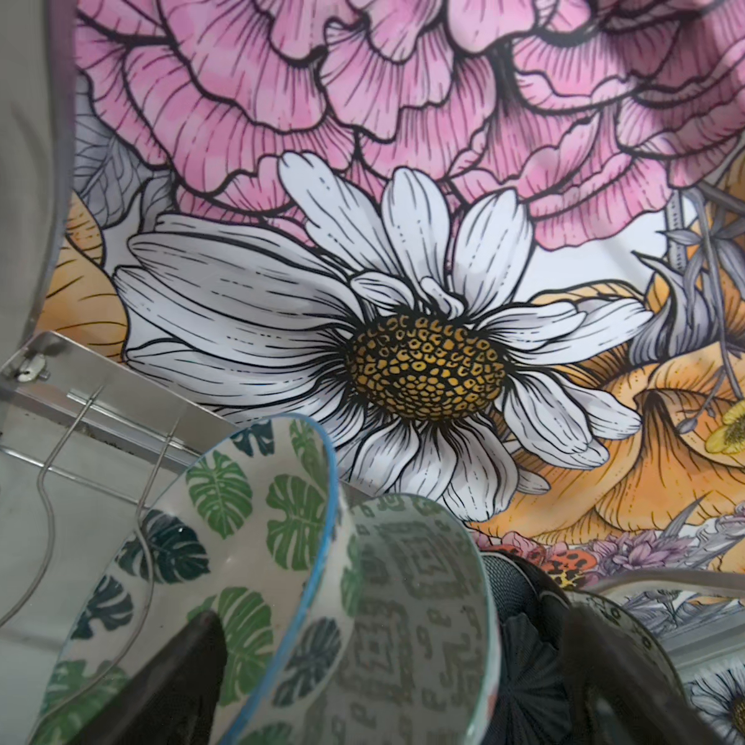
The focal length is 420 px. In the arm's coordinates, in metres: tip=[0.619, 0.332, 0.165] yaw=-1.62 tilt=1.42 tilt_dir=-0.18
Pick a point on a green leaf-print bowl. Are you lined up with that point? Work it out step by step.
Green leaf-print bowl: pixel (249, 534)
Spot straight below the gripper: (316, 677)
Error right in the image ≈ -0.007 m
Error up in the image ≈ 0.070 m
Image right, in the arm's axes = (cos(yaw), sin(yaw)) = (cos(-1.62), sin(-1.62)) = (-0.049, -0.999)
Image up, in the arm's axes = (-sin(yaw), cos(yaw)) = (0.999, -0.049)
Move = error right * image right + error up * image up = -0.007 * (-0.049, -0.999) + 0.070 * (0.999, -0.049) = (0.070, 0.004) m
Target = tip + move = (0.619, 0.332) + (0.070, 0.004) = (0.689, 0.336) m
Distance to move = sqrt(0.070^2 + 0.004^2) = 0.070 m
Lined up (within 0.02 m)? 0.070 >= 0.02, so no
